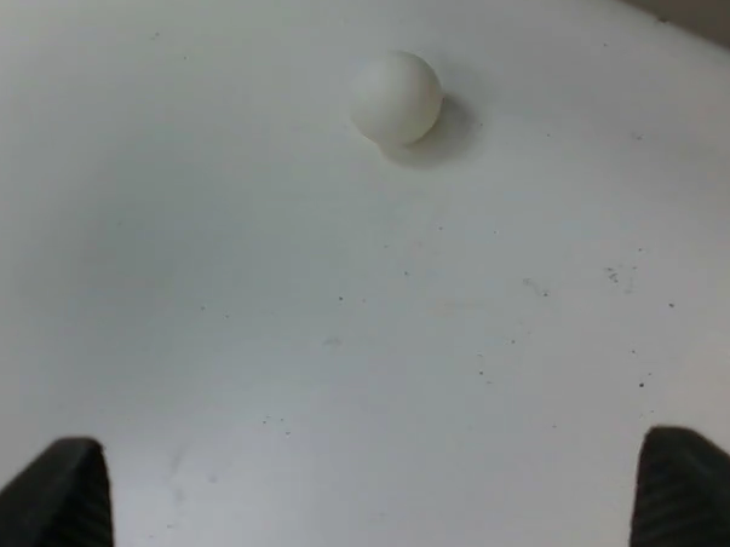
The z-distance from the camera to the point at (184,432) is 43.0 cm.
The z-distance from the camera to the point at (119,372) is 44.8 cm.
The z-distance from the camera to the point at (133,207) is 48.9 cm.
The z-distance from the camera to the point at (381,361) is 42.8 cm.
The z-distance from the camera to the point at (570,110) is 47.0 cm.
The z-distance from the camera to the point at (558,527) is 38.5 cm.
